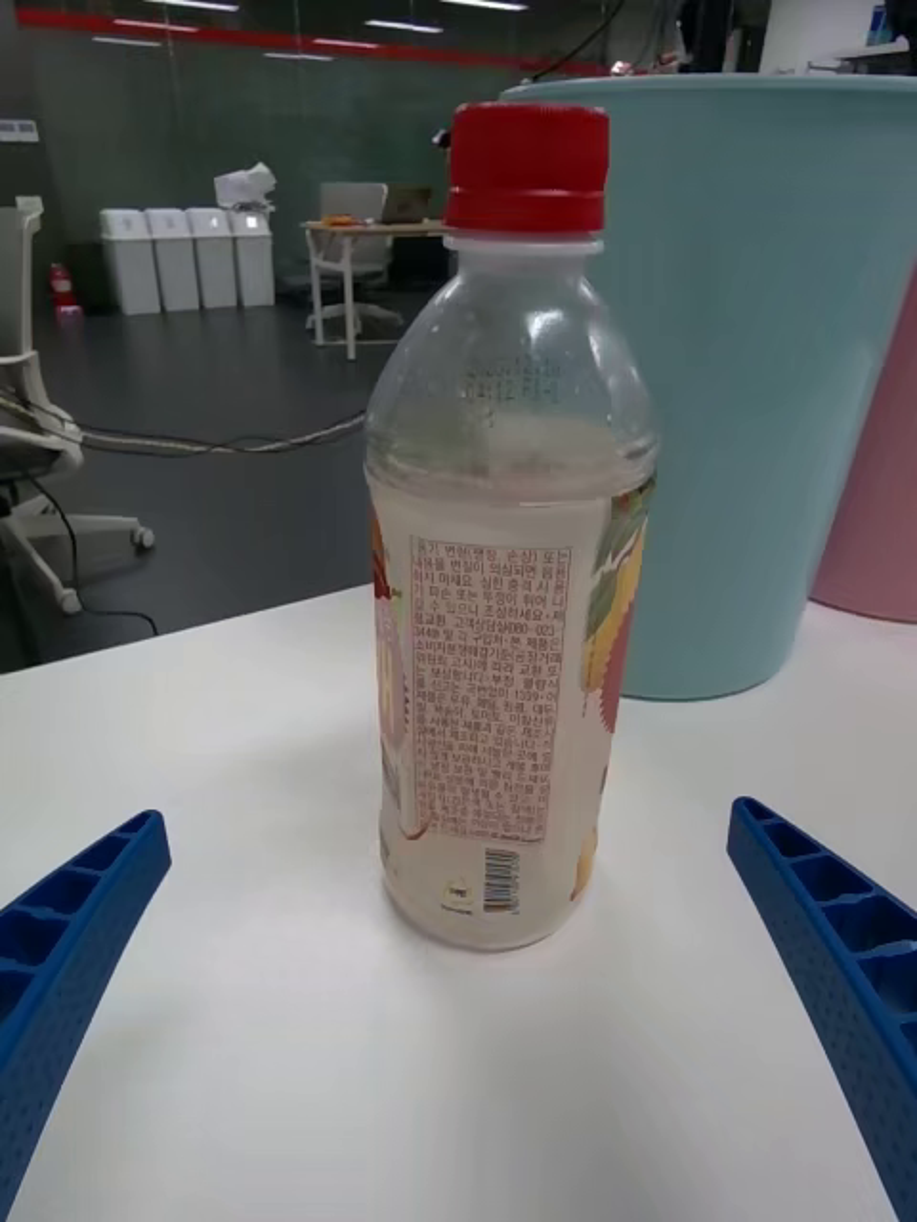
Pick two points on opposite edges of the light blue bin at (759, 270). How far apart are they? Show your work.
Physical size: about 22.2 cm
Opposite edges: (712, 77), (712, 695)
Apparent size = 695 - 77 = 618 px
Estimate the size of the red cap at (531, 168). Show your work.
Physical size: about 2.9 cm
Opposite edges: (451, 165), (606, 172)
Apparent size = sqrt((606 - 451)^2 + (172 - 165)^2) = 155 px
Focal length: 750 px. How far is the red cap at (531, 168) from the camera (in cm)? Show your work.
Distance from the camera = focal length * physical size / apparent size = 750 * 2.9 / 155 = 14.0 cm
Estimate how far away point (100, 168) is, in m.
5.369
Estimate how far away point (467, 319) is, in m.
0.144
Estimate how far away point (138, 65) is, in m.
5.271
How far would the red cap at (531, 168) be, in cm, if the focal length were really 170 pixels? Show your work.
Distance from the camera = focal length * physical size / apparent size = 170 * 2.9 / 155 = 3.2 cm
